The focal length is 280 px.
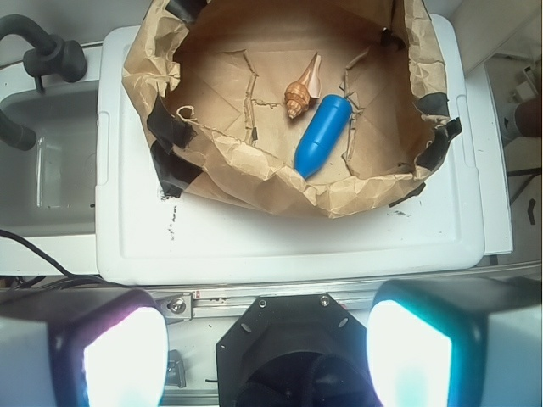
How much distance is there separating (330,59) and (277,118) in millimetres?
88

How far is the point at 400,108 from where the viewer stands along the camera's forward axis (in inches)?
10.99

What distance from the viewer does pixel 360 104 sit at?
293mm

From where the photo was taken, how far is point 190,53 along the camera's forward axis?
0.991ft

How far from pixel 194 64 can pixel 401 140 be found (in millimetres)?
236

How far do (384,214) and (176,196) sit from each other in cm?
21.3

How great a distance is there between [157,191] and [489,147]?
0.362 meters

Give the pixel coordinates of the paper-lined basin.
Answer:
(254, 174)

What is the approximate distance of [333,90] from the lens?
296 mm

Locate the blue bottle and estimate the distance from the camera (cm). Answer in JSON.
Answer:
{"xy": [323, 134], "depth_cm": 27.4}

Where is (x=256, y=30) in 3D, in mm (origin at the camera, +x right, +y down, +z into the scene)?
(-1, -191, 293)

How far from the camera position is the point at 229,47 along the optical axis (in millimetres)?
301

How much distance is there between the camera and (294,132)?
0.295 meters

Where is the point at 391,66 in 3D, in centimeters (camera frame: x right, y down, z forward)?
(14.1, -14.8, 28.4)

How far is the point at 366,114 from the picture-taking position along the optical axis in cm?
29.2

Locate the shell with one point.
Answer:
[302,90]

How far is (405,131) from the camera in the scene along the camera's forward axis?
0.278 metres
